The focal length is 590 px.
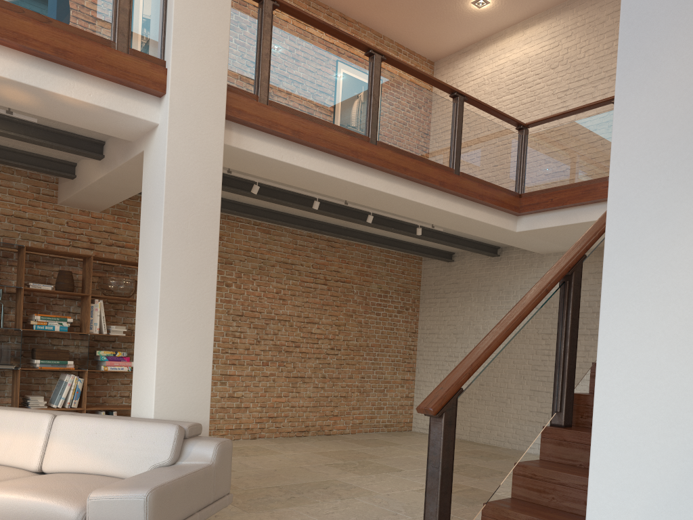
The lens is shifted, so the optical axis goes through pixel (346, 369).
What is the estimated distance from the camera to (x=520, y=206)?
22.9 ft

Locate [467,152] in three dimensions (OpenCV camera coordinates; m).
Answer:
(1.32, -2.38, 6.45)

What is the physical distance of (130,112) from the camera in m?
4.18

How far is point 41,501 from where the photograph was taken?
307cm

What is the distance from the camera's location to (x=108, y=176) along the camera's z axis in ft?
17.4

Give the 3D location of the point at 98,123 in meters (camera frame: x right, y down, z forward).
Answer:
(-1.84, -1.82, 4.37)

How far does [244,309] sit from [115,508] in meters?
5.35

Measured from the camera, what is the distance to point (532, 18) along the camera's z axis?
8690 millimetres

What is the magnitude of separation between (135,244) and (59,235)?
2.77ft

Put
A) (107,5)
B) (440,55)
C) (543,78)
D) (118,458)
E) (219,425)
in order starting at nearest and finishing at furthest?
(118,458), (107,5), (219,425), (543,78), (440,55)

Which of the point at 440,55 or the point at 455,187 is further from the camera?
the point at 440,55

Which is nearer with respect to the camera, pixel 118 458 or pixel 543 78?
pixel 118 458

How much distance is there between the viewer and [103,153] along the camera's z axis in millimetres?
5306

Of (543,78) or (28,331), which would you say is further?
(543,78)

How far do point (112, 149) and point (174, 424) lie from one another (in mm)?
2804

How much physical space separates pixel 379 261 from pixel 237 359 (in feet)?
9.90

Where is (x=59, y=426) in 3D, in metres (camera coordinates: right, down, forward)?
(-1.88, 0.37, 3.88)

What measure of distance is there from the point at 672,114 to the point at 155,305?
3.53m

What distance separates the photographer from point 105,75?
3998 mm

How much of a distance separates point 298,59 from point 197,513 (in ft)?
12.6

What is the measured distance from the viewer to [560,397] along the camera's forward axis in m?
3.31

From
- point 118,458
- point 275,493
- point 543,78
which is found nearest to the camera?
point 118,458

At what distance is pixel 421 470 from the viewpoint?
6718mm
